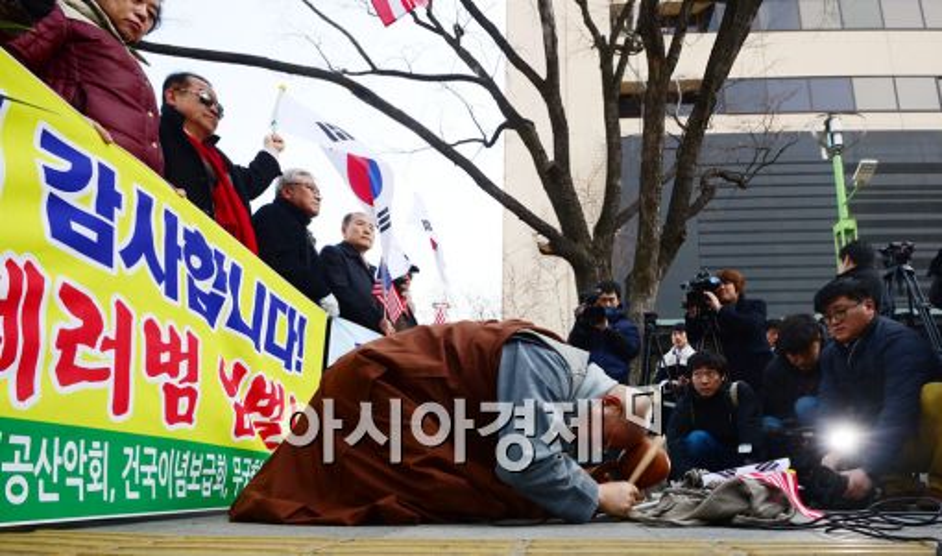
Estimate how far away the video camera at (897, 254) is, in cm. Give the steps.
Opposite edges: (879, 250), (915, 250)
Physical span ≈ 22.9 cm
Span in the image = 915 - 879 = 36 px
Focal length ≈ 760 px
Depth = focal length · physical span / span in the image = 760 · 22.9 / 36 = 483.4 cm
